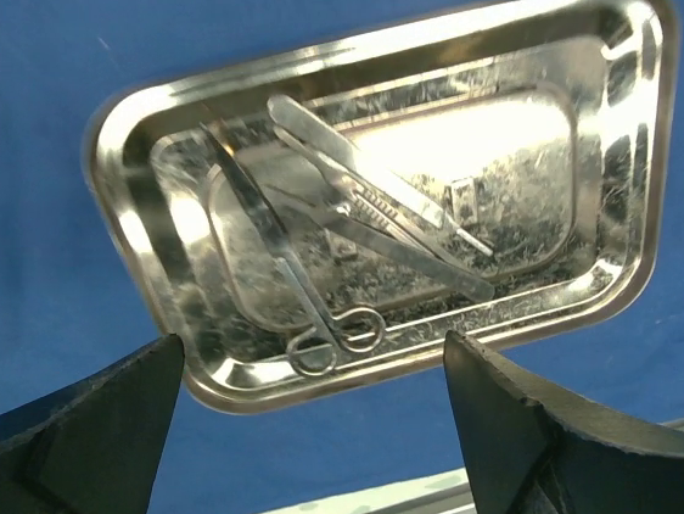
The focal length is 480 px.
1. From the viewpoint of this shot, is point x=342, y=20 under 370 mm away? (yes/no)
Yes.
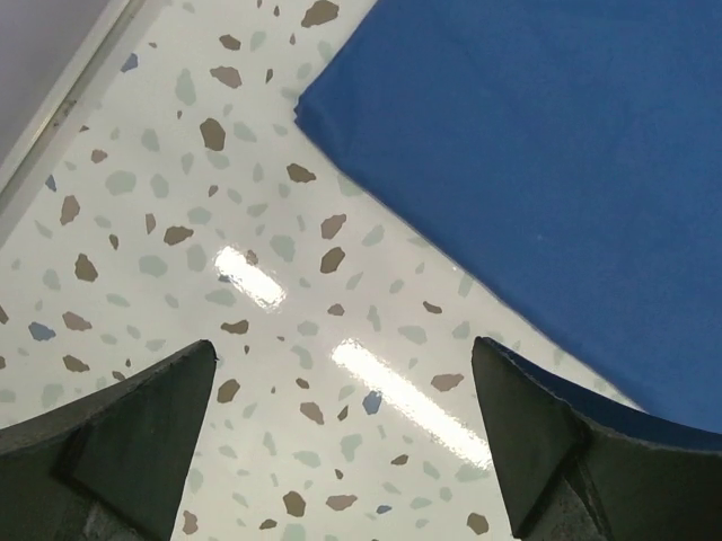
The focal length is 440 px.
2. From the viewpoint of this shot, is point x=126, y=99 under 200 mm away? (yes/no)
No.
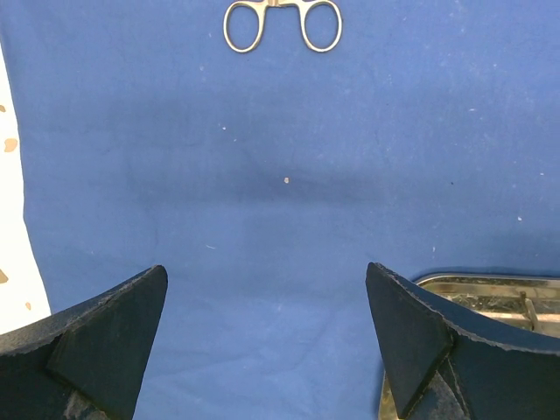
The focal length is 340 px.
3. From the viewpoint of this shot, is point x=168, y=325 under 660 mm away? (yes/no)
Yes.
